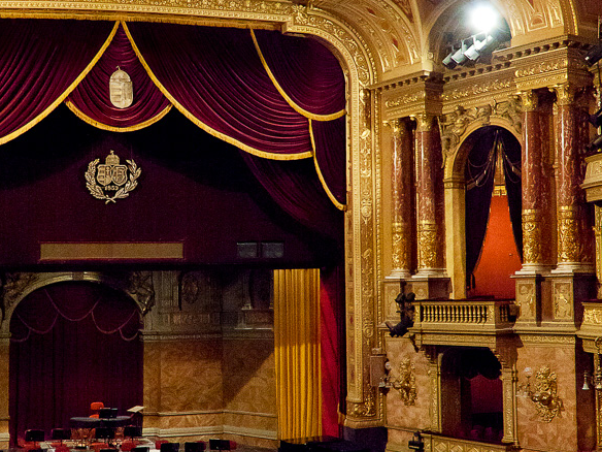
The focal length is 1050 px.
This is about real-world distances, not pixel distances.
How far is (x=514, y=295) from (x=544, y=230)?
377cm

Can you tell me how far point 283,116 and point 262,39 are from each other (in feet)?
6.73

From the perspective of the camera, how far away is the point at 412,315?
25447 mm

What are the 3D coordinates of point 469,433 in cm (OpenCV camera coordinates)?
(384, 480, 2474)

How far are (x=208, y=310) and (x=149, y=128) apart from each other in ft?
21.6

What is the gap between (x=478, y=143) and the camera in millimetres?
26411

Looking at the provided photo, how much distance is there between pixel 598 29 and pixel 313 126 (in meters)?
7.20

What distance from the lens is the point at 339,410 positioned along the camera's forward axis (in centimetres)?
2782

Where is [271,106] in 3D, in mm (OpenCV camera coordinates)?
(-774, -2986, 26775)

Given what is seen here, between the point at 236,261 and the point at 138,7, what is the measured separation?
6.65 m

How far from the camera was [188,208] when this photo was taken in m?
26.4

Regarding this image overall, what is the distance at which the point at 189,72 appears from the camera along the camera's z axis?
25.9m

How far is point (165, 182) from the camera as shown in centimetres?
2637

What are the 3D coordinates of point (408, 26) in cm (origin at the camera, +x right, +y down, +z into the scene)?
(257, -485, 2649)

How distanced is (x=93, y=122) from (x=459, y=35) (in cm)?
905

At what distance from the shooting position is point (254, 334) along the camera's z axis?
30634 millimetres

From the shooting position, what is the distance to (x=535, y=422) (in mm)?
23232

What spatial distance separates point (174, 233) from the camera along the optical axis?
26170 millimetres
